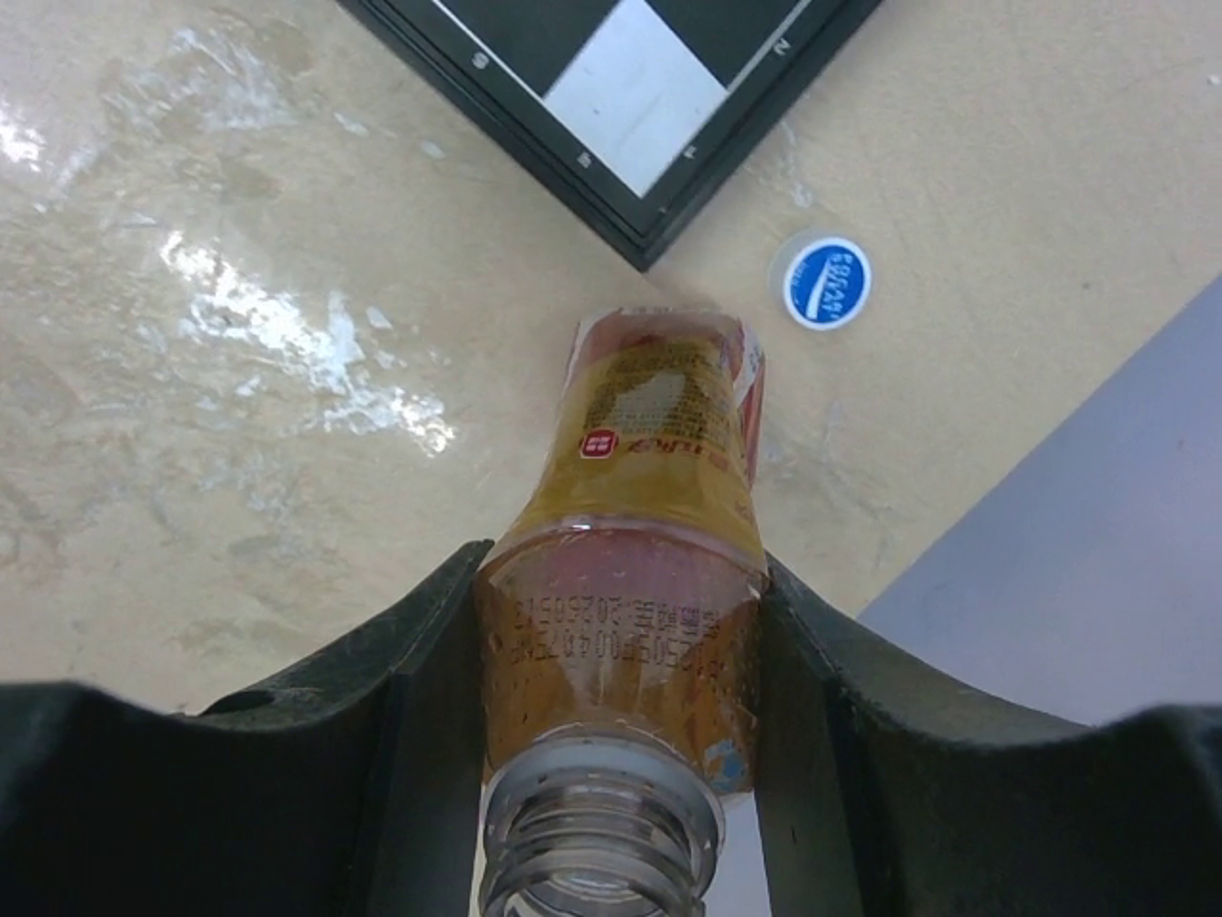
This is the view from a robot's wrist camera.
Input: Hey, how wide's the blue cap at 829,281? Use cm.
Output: Approximately 2.8 cm.
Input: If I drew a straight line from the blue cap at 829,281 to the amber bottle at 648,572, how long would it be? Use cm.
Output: About 15.2 cm apart.
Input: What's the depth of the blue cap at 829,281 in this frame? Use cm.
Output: Estimated at 23.4 cm.
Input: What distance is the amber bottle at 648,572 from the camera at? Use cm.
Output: 11.6 cm, roughly.
